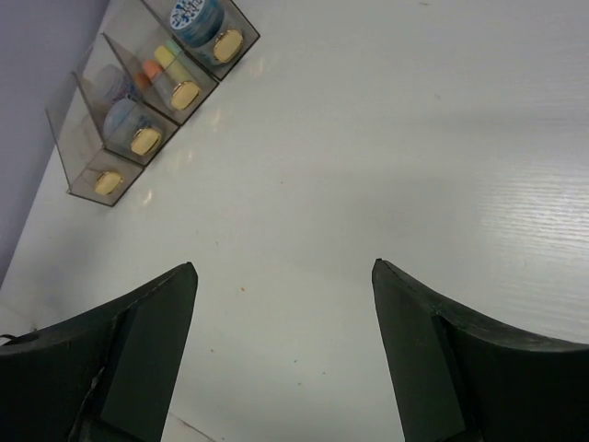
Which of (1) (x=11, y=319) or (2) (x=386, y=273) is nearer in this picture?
(2) (x=386, y=273)

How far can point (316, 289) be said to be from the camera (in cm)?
32.8

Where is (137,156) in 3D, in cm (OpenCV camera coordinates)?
(-21.0, -8.9, 47.9)

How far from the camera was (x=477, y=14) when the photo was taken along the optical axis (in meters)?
0.324

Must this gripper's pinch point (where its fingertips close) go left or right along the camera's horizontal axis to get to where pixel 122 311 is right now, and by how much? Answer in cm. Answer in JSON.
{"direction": "left", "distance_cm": 4.0}

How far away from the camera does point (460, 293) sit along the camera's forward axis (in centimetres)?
27.0

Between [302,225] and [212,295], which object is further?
[212,295]

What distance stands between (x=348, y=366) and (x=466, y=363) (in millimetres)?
244

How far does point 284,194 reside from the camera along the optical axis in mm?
374

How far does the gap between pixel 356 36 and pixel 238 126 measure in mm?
165

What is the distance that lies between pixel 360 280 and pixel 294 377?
0.103 meters

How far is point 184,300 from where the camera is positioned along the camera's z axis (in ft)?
0.446

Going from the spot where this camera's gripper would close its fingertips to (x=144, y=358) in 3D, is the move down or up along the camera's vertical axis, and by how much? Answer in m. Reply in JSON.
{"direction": "down", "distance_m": 0.018}

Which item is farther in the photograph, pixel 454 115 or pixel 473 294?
pixel 454 115

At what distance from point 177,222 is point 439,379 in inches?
15.84

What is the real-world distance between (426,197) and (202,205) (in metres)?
0.251

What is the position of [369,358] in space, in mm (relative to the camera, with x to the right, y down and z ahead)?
(58, 108, 289)

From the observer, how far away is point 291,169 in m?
0.379

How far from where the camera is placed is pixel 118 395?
8.6cm

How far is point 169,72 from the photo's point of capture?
1.396 ft

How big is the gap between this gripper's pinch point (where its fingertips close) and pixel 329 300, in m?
0.180

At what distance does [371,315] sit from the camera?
29.8 centimetres

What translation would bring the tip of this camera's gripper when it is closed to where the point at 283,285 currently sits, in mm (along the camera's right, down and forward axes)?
(-7, 40, 196)

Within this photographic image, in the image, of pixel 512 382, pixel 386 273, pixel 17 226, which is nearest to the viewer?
pixel 512 382

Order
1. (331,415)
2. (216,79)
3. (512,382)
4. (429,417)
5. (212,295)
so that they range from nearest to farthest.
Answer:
(512,382) → (429,417) → (331,415) → (212,295) → (216,79)

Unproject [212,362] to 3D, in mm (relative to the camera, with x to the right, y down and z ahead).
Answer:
(-84, 138, 361)

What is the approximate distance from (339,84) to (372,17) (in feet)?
0.265
